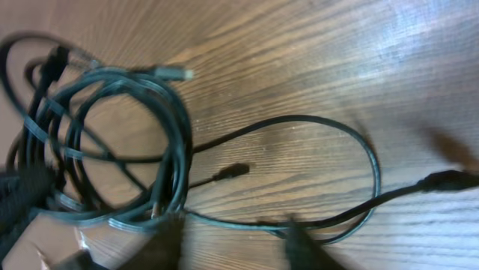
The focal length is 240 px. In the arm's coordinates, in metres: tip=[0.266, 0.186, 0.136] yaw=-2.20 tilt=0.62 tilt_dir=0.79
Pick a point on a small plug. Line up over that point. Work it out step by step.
Small plug: pixel (451, 180)
Spot straight below the gripper: (336, 128)
Error right in the image ~ 0.081 m
Error up in the image ~ -0.021 m
Image right, in the arm's axes = (cos(yaw), sin(yaw)) = (cos(-2.20), sin(-2.20)) = (-0.589, -0.808)
Image up, in the arm's axes = (-sin(yaw), cos(yaw)) = (0.808, -0.589)
Move = error right * image right + error up * image up = 0.081 * (-0.589, -0.808) + (-0.021) * (0.808, -0.589) = (-0.065, -0.053) m
New position = tip + move = (0.266, 0.186) + (-0.065, -0.053) = (0.201, 0.133) m
Length of the move = sqrt((-0.065)**2 + (-0.053)**2) = 0.084 m
Lined up before moving (within 0.02 m)? 0.084 >= 0.02, so no
